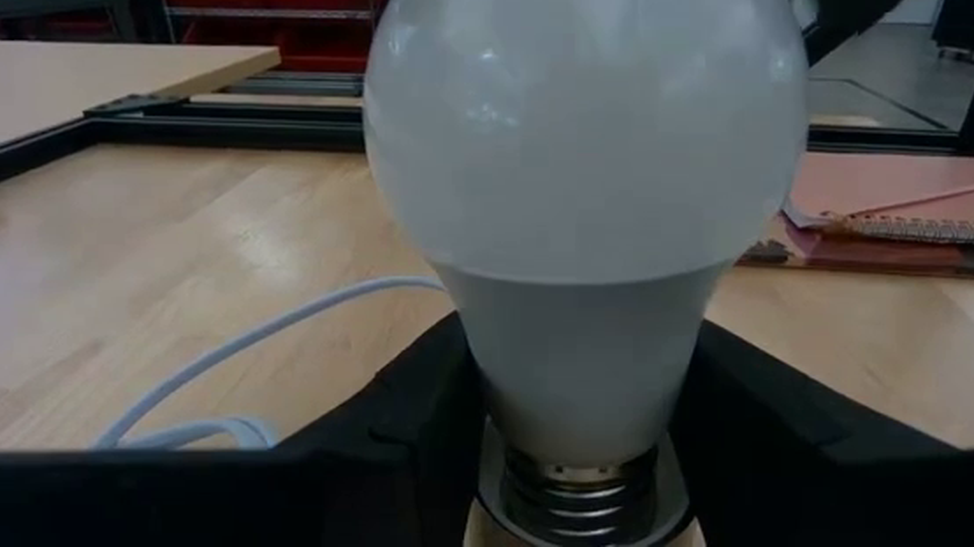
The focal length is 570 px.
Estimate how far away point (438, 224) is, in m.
0.066
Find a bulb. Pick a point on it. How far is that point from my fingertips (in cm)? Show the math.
Where the fingertips would meet: pixel (577, 335), depth ≈ 11.0 cm
Bulb: pixel (584, 83), depth ≈ 5.7 cm
Forward = object depth − fingertip depth = 5.7 − 11.0 = -5.3 cm
Right of the fingertips ≈ -0.4 cm
Down from the fingertips ≈ -3.4 cm
Straight-line distance = √(forward² + right² + down²) = √((-5.3)² + (-0.4)² + (-3.4)²) = 6.3 cm
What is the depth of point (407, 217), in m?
0.070
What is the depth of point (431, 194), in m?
0.065
